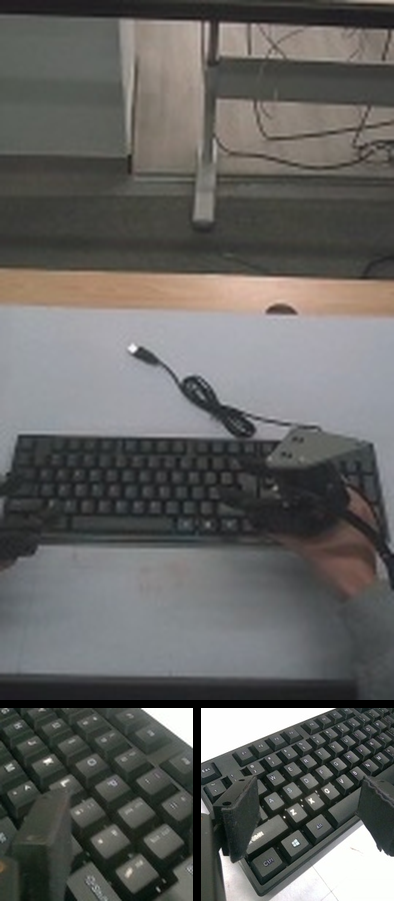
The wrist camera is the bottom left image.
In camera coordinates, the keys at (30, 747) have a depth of 183 millimeters.
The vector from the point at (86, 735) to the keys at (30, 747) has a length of 33 millimeters.
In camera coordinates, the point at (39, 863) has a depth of 74 millimeters.
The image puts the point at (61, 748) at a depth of 180 millimeters.
